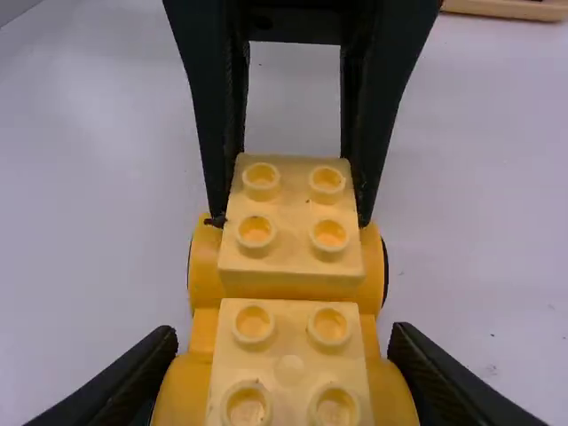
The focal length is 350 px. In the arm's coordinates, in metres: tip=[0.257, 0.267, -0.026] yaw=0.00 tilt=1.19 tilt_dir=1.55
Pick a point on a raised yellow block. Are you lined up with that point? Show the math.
Raised yellow block: pixel (288, 213)
Where the gripper would land if it went straight down: (287, 344)
Error right in the picture ≈ -0.002 m
Error up in the picture ≈ 0.020 m
Picture right, in the arm's axes = (cos(yaw), sin(yaw)) = (cos(0.00), sin(0.00)) = (1.000, 0.000)
Picture up, in the arm's axes = (-sin(yaw), cos(yaw)) = (0.000, 1.000)
Move = error right × picture right + error up × picture up = -0.002 × (1.000, 0.000) + 0.020 × (0.000, 1.000) = (-0.002, 0.020) m
New position = tip + move = (0.257, 0.267) + (-0.002, 0.020) = (0.255, 0.287) m
Length of the move = √((-0.002)² + 0.020²) = 0.02010 m
Lined up (within 0.02 m)? 0.02010 ≥ 0.02, so no
